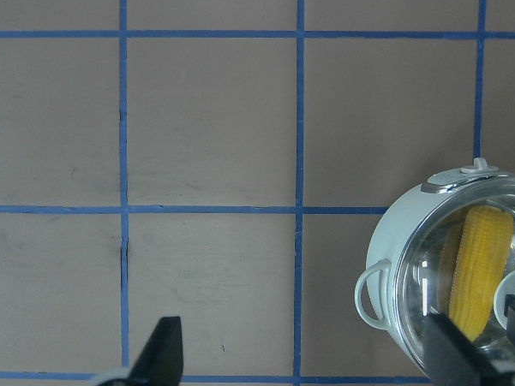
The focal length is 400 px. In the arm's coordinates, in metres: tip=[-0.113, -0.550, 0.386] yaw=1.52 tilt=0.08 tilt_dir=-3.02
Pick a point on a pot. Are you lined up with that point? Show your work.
Pot: pixel (386, 240)
Spot straight below the gripper: (282, 215)
Offset right in the picture ≈ 0.118 m
Offset up in the picture ≈ -0.021 m
Picture right, in the arm's axes = (cos(yaw), sin(yaw)) = (cos(1.52), sin(1.52)) = (0.051, 0.999)
Picture up, in the arm's axes = (-sin(yaw), cos(yaw)) = (-0.999, 0.051)
Move = offset right × picture right + offset up × picture up = 0.118 × (0.051, 0.999) + (-0.021) × (-0.999, 0.051) = (0.027, 0.117) m
New position = tip + move = (-0.113, -0.550) + (0.027, 0.117) = (-0.086, -0.433) m
Distance to move = √(0.027² + 0.117²) = 0.120 m
Lined up (within 0.02 m)? 0.120 ≥ 0.02, so no
